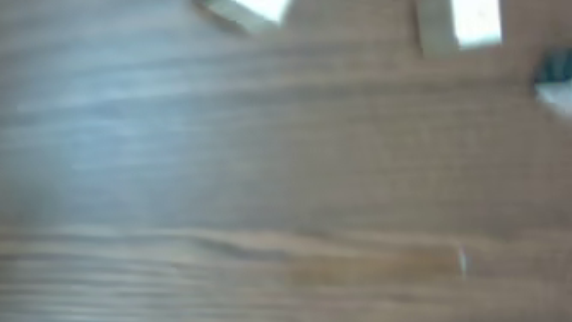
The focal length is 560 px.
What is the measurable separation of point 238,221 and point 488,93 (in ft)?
0.60

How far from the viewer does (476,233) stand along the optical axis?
378mm

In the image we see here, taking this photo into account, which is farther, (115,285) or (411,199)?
(411,199)

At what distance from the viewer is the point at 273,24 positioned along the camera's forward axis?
0.903ft

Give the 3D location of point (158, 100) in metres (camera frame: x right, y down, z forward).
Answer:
(-0.065, -0.031, 0.277)

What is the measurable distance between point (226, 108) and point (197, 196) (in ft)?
0.16

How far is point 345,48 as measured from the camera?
1.067 ft

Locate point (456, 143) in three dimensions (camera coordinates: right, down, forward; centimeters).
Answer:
(10.1, -1.0, 36.6)

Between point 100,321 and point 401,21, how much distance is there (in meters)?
0.24

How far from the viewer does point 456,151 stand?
0.37m

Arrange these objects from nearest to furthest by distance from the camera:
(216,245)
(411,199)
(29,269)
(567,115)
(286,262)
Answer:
(29,269) < (216,245) < (286,262) < (411,199) < (567,115)

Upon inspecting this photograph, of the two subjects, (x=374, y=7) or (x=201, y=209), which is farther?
(x=374, y=7)

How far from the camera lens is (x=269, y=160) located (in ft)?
1.01

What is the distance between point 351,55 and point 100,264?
18.0 cm

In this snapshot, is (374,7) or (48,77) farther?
(374,7)

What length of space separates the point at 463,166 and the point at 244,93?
0.15 meters

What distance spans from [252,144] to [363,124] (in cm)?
7.0

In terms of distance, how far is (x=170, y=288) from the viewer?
0.28m

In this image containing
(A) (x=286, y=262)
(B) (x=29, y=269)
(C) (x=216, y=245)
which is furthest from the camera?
(A) (x=286, y=262)

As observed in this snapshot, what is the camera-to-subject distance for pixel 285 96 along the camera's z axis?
31.0 cm

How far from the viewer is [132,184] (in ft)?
0.89

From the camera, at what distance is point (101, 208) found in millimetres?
265

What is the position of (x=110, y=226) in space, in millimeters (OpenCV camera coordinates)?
(-88, 33, 268)
